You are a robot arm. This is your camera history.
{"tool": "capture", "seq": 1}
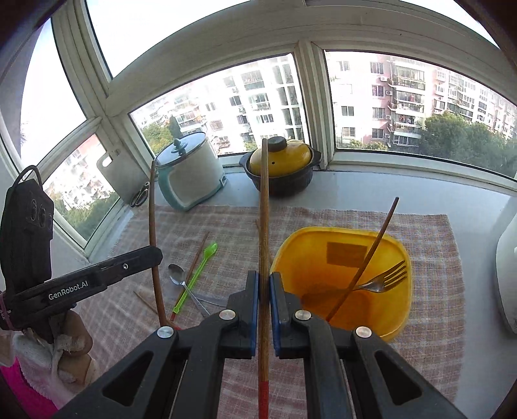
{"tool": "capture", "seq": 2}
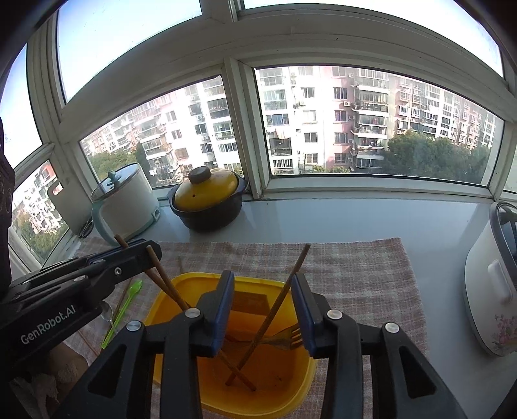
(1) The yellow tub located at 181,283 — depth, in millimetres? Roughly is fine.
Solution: The depth is 177 mm.
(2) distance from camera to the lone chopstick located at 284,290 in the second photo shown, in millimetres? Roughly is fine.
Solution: Close to 149 mm.
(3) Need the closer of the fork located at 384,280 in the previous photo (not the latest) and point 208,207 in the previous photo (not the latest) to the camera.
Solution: Going with the fork located at 384,280 in the previous photo (not the latest).
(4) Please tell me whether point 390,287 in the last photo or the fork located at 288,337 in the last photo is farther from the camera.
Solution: That's point 390,287 in the last photo.
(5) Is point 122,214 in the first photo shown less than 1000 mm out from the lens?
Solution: Yes
